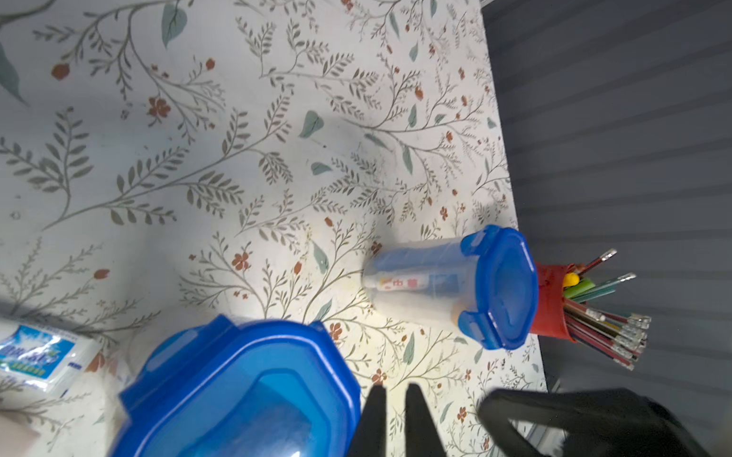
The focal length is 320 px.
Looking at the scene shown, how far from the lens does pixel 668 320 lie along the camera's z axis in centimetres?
46.8

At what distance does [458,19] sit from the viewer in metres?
0.47

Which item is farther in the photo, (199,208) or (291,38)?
(291,38)

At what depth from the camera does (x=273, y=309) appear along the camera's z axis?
26.9 centimetres

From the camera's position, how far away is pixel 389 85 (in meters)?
0.37

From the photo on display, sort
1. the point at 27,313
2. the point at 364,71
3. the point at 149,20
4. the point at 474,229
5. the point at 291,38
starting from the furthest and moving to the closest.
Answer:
the point at 474,229
the point at 364,71
the point at 291,38
the point at 149,20
the point at 27,313

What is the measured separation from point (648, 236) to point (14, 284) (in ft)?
2.25

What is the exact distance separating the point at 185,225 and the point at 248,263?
2.01 inches

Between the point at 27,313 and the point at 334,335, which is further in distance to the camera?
the point at 334,335

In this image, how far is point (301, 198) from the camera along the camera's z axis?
29.1cm

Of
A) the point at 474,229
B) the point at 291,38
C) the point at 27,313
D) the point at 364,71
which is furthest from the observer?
the point at 474,229

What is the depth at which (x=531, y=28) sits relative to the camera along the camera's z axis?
526 mm

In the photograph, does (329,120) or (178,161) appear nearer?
(178,161)

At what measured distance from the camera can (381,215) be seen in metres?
0.35

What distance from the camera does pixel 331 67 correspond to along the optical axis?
0.32 meters

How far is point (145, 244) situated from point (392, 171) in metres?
0.24

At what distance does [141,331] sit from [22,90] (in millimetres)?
142

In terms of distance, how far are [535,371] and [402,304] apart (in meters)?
0.43

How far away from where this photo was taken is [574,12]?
1.560ft

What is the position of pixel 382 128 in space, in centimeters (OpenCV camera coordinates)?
(2.0, -10.7, 36.0)

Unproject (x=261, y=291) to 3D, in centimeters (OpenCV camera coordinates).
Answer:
(-8.2, 4.7, 26.4)

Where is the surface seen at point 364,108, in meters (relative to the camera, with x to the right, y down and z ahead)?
(0.000, -0.122, 0.344)

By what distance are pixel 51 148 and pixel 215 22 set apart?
13.7cm
